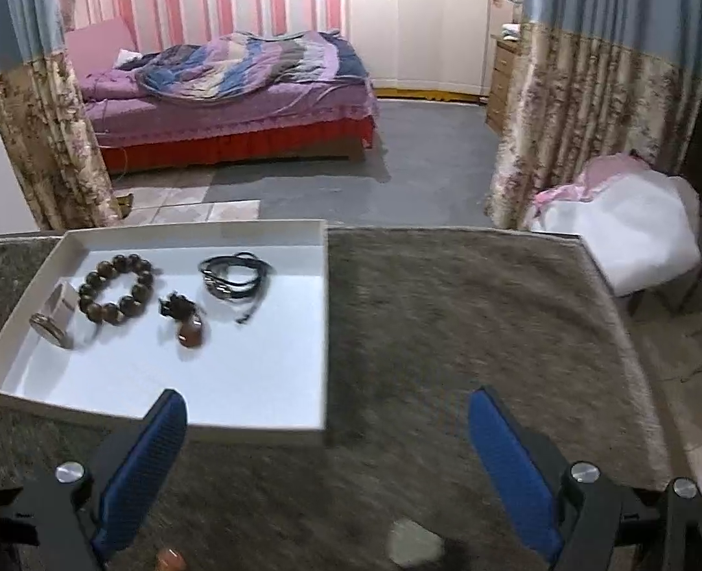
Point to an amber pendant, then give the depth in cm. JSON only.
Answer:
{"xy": [188, 325], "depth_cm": 33.7}

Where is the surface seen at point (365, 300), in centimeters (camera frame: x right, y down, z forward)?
(1.4, 1.4, 38.4)

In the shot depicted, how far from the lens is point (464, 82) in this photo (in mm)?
3178

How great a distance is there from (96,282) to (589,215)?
135.9 cm

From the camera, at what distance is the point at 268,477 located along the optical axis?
25.4 cm

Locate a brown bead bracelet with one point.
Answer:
(118, 286)

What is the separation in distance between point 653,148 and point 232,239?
1.740 meters

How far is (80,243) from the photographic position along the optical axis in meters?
0.418

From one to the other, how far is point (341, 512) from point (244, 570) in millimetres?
76

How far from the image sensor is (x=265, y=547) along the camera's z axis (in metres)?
0.215

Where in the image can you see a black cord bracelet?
[236, 270]

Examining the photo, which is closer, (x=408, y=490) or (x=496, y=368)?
(x=408, y=490)

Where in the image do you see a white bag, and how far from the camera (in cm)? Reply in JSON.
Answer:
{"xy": [621, 222], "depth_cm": 106.8}

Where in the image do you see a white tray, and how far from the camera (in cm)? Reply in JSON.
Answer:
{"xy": [297, 307], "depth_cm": 37.3}

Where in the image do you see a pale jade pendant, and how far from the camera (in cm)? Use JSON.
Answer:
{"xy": [413, 545], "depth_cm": 21.8}

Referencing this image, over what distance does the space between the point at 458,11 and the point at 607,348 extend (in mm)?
3441

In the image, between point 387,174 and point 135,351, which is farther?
point 387,174

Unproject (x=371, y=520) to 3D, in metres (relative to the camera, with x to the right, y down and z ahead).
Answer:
(0.016, 0.156, 0.234)

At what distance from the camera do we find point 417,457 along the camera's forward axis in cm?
26.9

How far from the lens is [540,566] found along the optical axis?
7.89 inches

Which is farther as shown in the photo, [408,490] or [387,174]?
[387,174]

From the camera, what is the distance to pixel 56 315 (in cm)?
30.0

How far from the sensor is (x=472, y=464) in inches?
10.38
